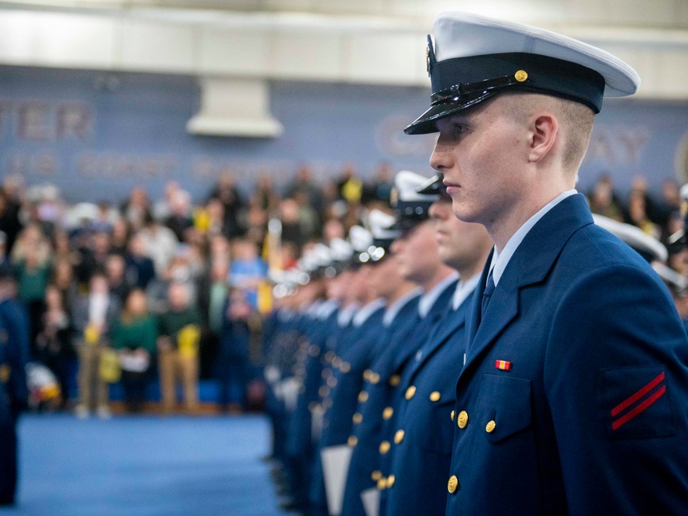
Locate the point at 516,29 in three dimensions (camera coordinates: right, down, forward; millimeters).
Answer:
(301, -399, 1385)

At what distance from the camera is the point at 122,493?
6.09 m

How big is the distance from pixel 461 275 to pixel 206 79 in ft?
41.9

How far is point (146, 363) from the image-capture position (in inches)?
414

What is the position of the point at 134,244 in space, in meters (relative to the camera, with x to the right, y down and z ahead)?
(-3.13, -0.21, 11.77)

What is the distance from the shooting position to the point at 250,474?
23.1 ft

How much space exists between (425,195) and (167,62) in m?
12.0

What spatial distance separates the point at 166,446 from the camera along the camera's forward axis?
8.27m

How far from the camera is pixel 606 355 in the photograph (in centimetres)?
115

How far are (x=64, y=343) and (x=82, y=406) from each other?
888 millimetres

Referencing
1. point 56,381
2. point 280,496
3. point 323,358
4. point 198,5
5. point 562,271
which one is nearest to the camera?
point 562,271

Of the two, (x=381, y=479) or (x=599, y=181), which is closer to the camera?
(x=381, y=479)

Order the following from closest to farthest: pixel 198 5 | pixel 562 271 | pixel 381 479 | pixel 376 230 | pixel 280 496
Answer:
pixel 562 271, pixel 381 479, pixel 376 230, pixel 280 496, pixel 198 5

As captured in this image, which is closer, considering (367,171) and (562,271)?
(562,271)

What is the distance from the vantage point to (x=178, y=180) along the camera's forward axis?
1504 centimetres

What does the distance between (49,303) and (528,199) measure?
1030 centimetres

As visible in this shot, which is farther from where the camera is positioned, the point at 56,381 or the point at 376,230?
the point at 56,381

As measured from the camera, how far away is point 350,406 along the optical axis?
365 centimetres

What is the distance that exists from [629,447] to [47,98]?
1536 centimetres

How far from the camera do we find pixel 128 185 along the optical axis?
15.0 m

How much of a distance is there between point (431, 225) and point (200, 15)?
1089cm

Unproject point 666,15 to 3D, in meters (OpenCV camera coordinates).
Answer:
(5.71, -4.30, 14.13)

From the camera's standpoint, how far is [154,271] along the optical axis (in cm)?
1179
